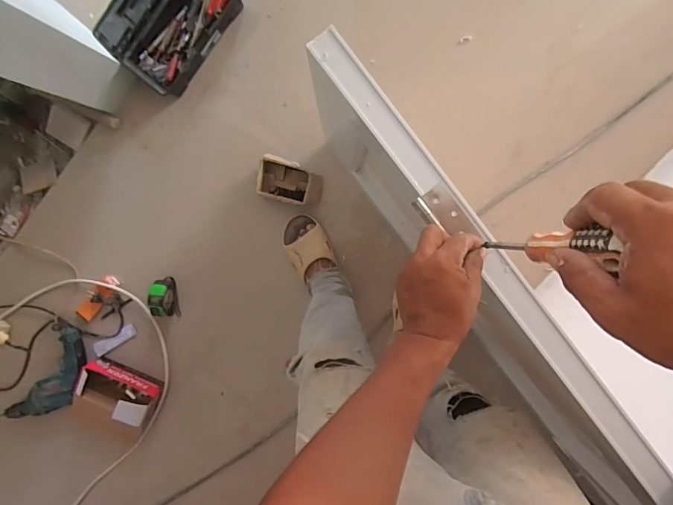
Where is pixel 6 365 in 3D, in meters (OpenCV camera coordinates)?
(-0.904, 0.309, 1.169)

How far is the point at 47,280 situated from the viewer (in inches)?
45.75

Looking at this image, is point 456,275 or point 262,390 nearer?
point 456,275

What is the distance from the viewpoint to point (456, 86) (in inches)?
39.49

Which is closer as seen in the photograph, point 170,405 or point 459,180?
point 459,180

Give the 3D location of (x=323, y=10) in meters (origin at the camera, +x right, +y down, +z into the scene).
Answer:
(-0.029, -0.542, 0.955)

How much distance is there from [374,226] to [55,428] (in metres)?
1.132

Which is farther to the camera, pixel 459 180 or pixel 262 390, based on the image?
pixel 262 390

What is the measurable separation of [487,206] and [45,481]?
1640 millimetres

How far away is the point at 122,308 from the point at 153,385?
0.720ft

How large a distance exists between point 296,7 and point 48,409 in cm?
121.1

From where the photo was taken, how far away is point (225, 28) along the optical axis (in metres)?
1.001

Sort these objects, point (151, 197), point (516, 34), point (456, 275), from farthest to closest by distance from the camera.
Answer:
point (151, 197) > point (516, 34) > point (456, 275)

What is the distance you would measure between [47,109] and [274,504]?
1164mm

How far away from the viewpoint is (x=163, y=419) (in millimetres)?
1172

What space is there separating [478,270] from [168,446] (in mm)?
1106

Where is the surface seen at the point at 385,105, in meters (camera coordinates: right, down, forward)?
(0.052, -0.156, 0.452)

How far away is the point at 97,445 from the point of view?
4.146ft

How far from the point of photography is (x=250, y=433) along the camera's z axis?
3.830 ft

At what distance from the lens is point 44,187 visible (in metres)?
1.116

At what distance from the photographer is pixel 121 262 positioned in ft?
3.667

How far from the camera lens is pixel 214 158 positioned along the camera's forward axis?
1.092m

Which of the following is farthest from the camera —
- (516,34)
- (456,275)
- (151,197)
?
(151,197)
